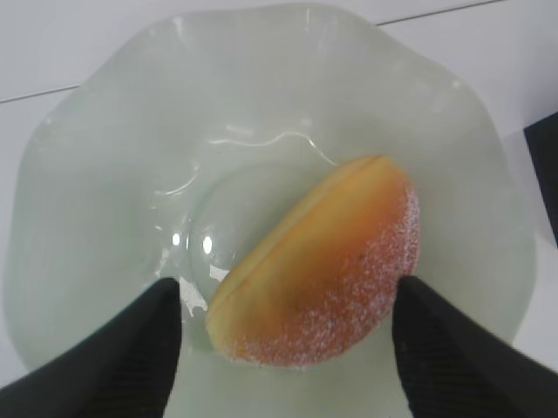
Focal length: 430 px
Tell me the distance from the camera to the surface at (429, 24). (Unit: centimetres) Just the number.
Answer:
25.6
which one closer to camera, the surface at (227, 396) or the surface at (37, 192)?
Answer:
surface at (37, 192)
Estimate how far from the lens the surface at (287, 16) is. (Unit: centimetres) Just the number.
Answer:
19.8
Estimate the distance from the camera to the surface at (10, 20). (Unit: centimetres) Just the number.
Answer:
25.3
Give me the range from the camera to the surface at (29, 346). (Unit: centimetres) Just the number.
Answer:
17.9
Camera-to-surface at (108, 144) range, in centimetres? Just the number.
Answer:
20.0
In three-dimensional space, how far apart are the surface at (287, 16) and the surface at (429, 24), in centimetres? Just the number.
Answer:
10.5
